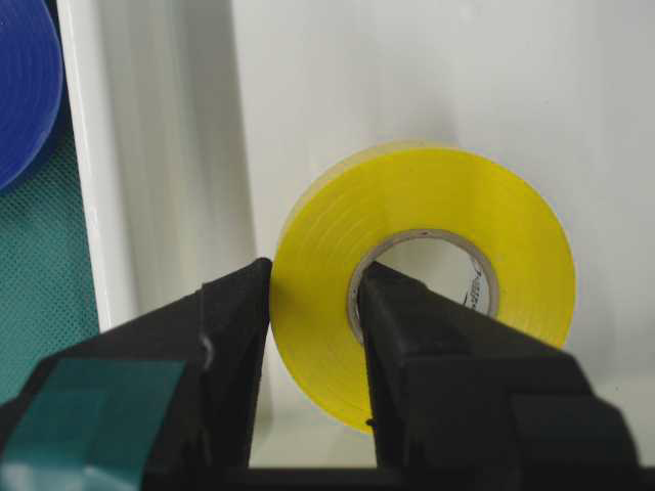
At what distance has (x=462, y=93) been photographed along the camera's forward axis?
0.206m

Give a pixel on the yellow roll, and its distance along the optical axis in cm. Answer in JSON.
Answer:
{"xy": [435, 266], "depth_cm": 18.9}

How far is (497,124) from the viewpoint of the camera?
0.209 metres

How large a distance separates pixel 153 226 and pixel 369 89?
7.8cm

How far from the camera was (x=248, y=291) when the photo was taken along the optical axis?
0.125m

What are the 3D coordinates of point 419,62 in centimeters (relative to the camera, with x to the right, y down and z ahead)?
(2.9, -5.9, 20.3)

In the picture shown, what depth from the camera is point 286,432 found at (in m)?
0.207

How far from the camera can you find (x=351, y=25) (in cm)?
19.8

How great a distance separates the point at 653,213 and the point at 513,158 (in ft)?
0.174

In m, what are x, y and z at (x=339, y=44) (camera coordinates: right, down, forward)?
(0.005, -0.063, 0.198)

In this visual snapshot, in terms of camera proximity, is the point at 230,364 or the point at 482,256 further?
the point at 482,256

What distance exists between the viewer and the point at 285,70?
196mm

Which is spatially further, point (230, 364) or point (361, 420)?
point (361, 420)

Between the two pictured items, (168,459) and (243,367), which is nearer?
(168,459)

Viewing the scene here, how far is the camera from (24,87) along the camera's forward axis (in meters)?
0.170

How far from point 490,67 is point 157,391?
164mm

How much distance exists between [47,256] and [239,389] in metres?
0.099

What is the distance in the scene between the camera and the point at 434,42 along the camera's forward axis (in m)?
0.203
